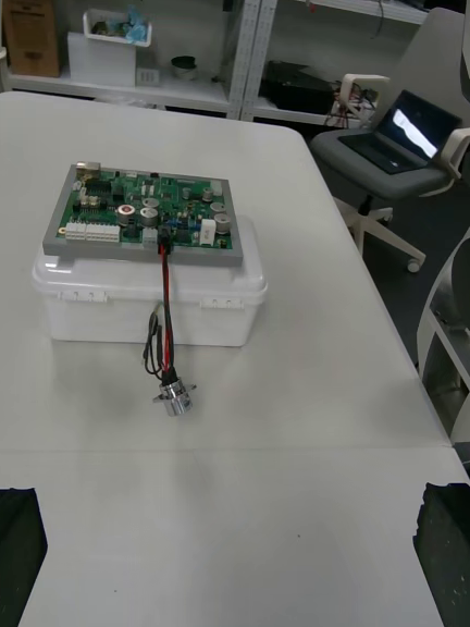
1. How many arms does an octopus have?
Eight arms
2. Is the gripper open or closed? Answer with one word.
Open
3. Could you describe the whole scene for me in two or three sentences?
A white table holds a white lidded box with a green circuit board on top, and red and black wires run from the board to a shiny metal connector. Behind the table are shelves with boxes and equipment, and an open laptop sits on a grey office chair to the right. Two dark gripper fingers show at the lower left and right edges.
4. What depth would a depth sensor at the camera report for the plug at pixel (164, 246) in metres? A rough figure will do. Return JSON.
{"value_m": 0.4}
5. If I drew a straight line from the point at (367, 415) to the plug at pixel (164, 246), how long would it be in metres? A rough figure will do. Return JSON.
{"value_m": 0.3}
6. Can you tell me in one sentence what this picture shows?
A green circuit board in a grey frame rests on a white plastic box on a white table, with a cable ending in a round metal connector hanging down in front of it.
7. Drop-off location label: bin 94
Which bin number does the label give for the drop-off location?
The label gives bin 94.
